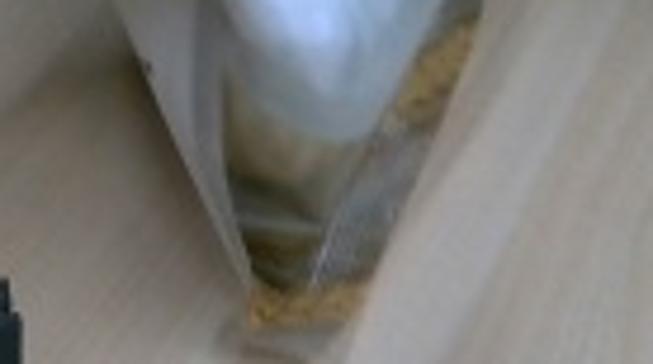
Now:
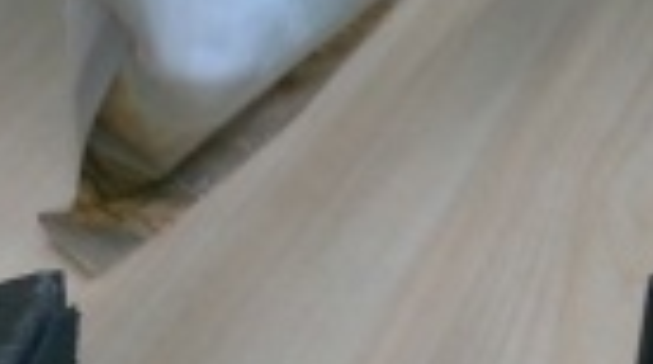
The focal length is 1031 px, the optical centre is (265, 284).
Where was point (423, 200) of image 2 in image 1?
[463, 267]
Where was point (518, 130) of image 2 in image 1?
[561, 182]
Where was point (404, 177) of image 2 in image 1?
[441, 240]
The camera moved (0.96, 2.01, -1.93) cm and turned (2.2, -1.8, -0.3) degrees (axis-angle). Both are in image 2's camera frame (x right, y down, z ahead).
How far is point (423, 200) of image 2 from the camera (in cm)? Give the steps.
Match in image 1: (463, 267)
Lens distortion: small
Corrected for the turn = (463, 267) rotated by (-2.2, 1.8, 0.3) degrees = (497, 308)
Parallax in y = 308 - 200 = 108 px
Pixels from centre = 308 - 284 = 24 px
Depth = (focal length * move down - pixels from centre * move ahead) / parallax = (1031 * 2.01 - 24 * (-1.93)) / 108 = (2072.31 - (-46.32)) / 108 = 2118.63 / 108 = 19.6 cm
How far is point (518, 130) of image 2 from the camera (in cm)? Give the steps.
Match in image 1: (561, 182)
Lens distortion: small
Corrected for the turn = (561, 182) rotated by (-2.2, 1.8, 0.3) degrees = (596, 223)
Parallax in y = 223 - 130 = 93 px
Pixels from centre = 223 - 284 = -61 px
Depth = (focal length * move down - pixels from centre * move ahead) / parallax = (1031 * 2.01 - (-61) * (-1.93)) / 93 = (2072.31 - 117.73) / 93 = 1954.58 / 93 = 21.0 cm
